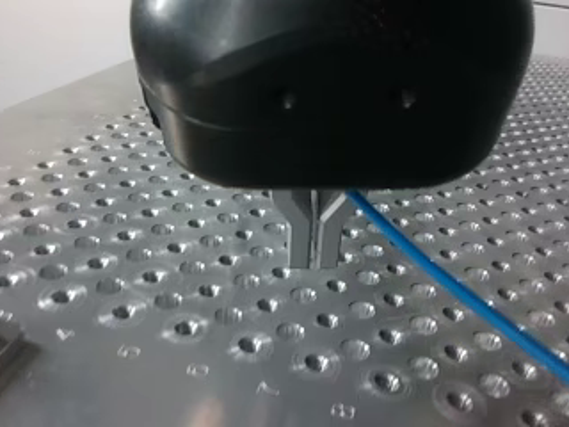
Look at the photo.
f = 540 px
- Compare the spot at x=544, y=328 with the spot at x=536, y=244: which one is closer to the camera?
= spot at x=544, y=328
- Give me the range from the camera to the spot at x=297, y=328. Answer in meters. No need to be exact. Digits only.
= 0.17
- What distance separates the spot at x=267, y=210 from the camera? Answer in meters. No need to be exact. Digits only.
= 0.23
- Could you estimate how far the spot at x=11, y=242 is from the camera? Answer in meters. No need to be exact. Digits only.
= 0.19
